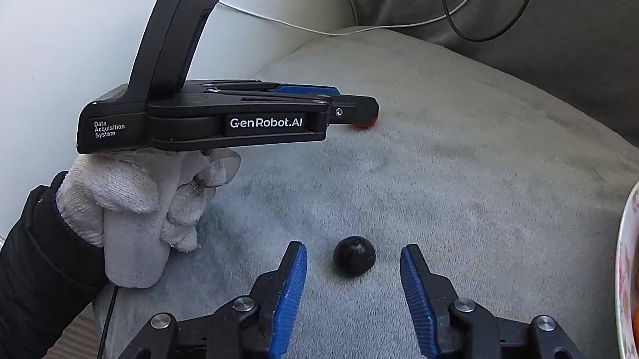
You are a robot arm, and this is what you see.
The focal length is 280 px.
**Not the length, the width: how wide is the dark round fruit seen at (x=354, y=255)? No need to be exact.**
24 mm

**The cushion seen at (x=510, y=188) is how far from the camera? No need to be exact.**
167 mm

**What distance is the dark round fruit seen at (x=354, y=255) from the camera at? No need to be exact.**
149 mm

